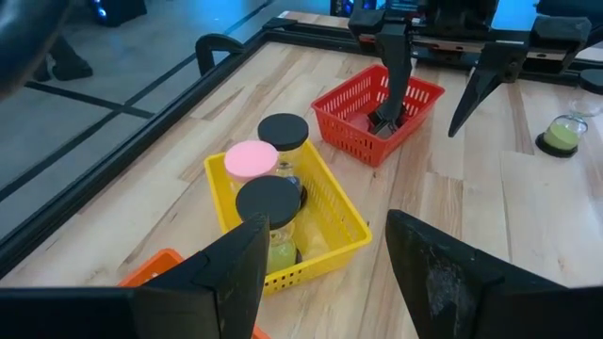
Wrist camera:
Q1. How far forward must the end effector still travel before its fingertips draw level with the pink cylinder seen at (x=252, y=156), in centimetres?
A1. 14.3cm.

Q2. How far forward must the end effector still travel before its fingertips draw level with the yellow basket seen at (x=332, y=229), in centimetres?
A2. 17.4cm.

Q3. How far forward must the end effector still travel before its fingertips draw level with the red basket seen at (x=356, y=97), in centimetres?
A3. 36.6cm.

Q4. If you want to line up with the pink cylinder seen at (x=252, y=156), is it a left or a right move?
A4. Left.

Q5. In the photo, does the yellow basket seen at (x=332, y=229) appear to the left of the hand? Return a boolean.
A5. False

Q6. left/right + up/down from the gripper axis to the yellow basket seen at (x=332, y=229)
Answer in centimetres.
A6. Right 1.8cm, down 10.3cm.

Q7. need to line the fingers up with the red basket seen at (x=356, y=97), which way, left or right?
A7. Right.

